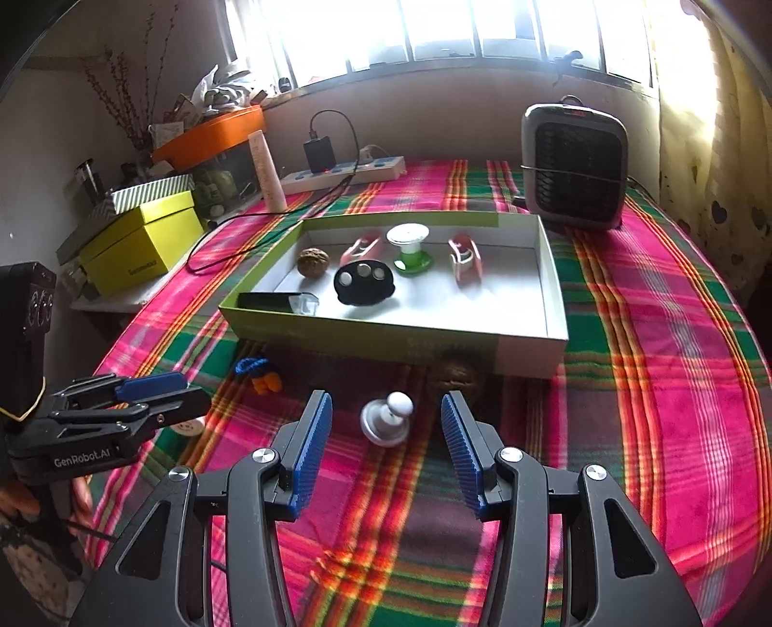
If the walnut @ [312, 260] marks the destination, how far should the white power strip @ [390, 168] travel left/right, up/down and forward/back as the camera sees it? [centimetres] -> left 7.5 cm / down 19.8 cm / back 18.1 cm
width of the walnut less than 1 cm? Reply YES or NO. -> NO
